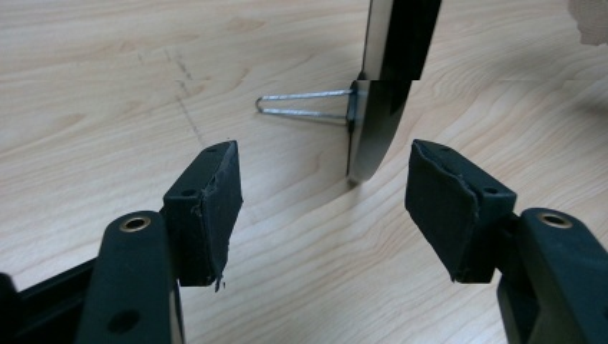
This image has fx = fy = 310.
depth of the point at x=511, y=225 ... 7.5 centimetres
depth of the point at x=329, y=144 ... 22.4 centimetres
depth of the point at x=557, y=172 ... 24.5 centimetres
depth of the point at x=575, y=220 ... 6.9 centimetres
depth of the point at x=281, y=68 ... 26.7 centimetres
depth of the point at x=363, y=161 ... 17.4 centimetres
